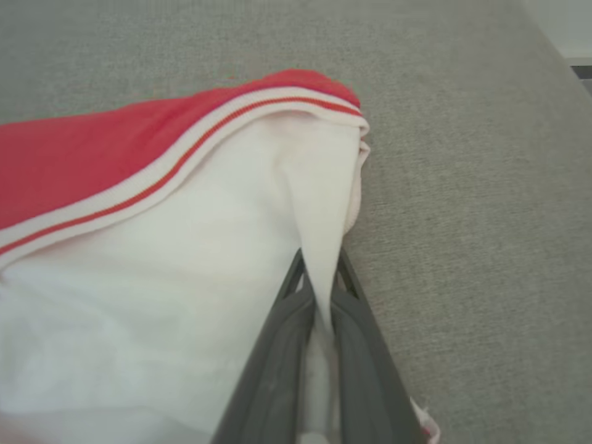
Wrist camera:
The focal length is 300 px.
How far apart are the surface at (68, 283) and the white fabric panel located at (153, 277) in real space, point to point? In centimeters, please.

That's roughly 3.2 centimeters.

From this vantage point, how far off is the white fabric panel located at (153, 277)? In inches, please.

Somewhere near 4.9 inches.

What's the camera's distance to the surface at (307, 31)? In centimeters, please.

19.3 centimeters.

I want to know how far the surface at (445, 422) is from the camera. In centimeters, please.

Estimated at 10.4 centimeters.

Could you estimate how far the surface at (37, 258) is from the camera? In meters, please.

Maybe 0.129 meters.

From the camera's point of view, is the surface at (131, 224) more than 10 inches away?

no

